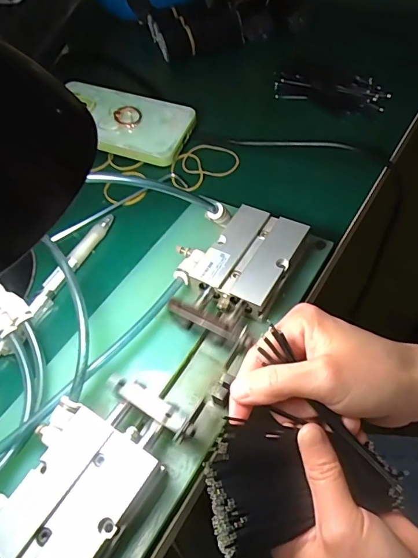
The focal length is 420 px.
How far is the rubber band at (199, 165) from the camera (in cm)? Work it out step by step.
Endpoints: (171, 181), (235, 152)
Real size ≈ 6.6 cm
Size in the image = sqrt((235 - 171)^2 + (181 - 152)^2) = 70 px
Depth = focal length * real size / size in the image = 420 * 6.6 / 70 = 39.6 cm
